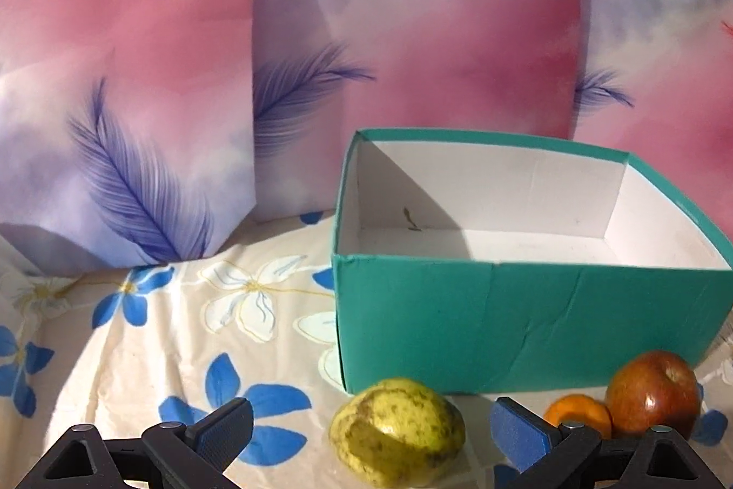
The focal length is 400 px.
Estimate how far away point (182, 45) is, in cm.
26.8
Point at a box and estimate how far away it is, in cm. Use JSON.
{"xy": [589, 289], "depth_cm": 19.0}
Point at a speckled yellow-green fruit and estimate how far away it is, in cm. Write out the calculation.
Position in the image: (397, 433)
Endpoints: (357, 475), (438, 394)
Apparent size = √((438 − 357)² + (475 − 394)²) = 115 px
Physical size ≈ 5.7 cm
Depth = focal length × physical size / apparent size = 400 × 5.7 / 115 = 19.8 cm
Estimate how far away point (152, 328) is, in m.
0.30
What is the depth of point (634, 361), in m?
0.21
